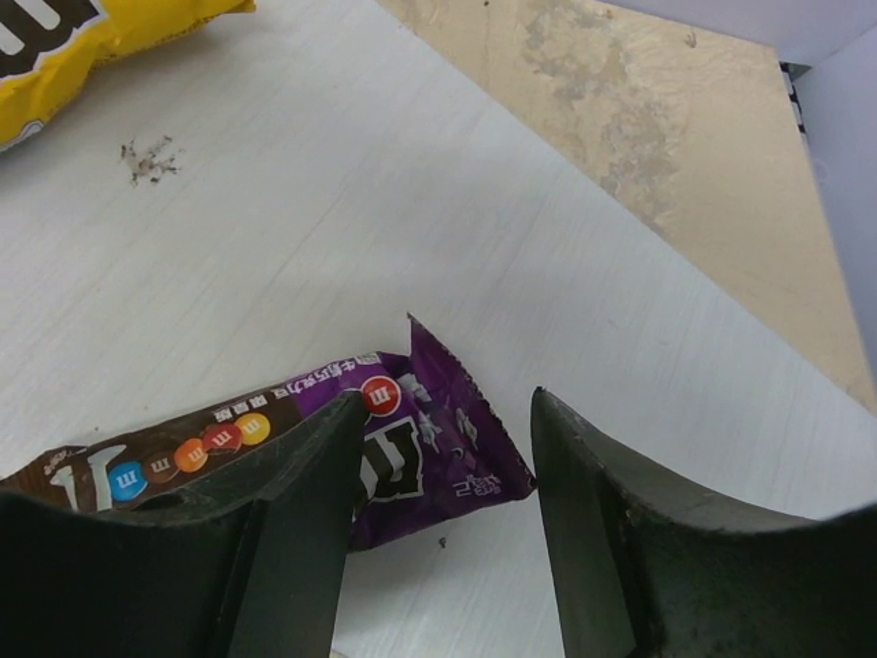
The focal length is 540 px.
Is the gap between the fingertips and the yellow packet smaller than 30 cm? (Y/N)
Y

